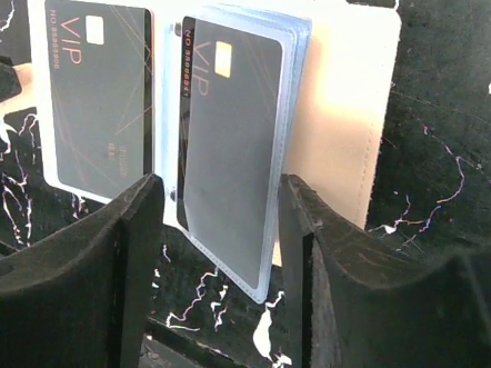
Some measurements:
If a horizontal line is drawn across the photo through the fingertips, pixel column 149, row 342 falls below it.
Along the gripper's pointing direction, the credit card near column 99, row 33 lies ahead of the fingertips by 7.0 centimetres.
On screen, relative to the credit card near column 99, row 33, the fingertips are lower.
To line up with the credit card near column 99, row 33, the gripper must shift left.
